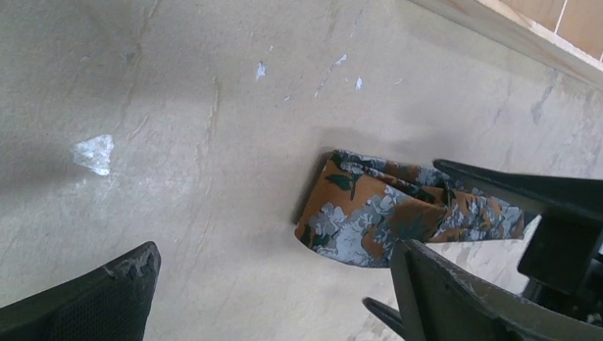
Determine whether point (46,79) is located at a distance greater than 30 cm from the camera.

No

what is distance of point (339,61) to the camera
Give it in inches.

9.3 in

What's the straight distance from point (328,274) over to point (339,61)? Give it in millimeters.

148 mm

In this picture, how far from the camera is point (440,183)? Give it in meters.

0.340 m

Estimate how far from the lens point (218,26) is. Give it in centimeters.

18.7 cm

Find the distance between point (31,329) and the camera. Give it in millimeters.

79 mm

